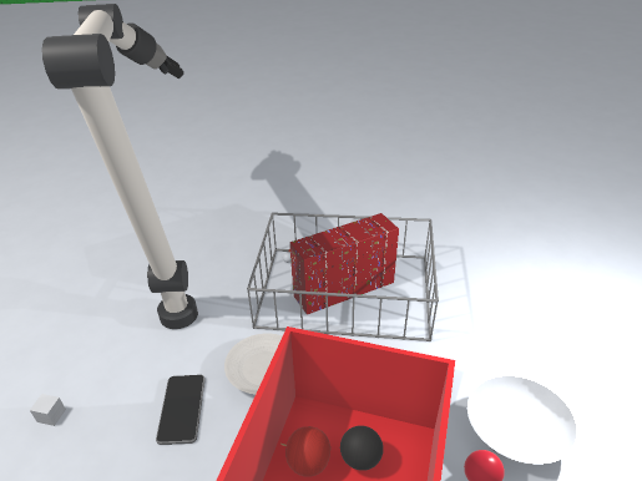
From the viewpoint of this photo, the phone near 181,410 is 88 centimetres away.
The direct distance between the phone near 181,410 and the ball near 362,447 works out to 33 centimetres.
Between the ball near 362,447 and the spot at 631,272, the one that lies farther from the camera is the spot at 631,272.
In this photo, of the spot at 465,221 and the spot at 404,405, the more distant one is the spot at 465,221.
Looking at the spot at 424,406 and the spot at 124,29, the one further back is the spot at 124,29.
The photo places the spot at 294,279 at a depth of 108 centimetres.
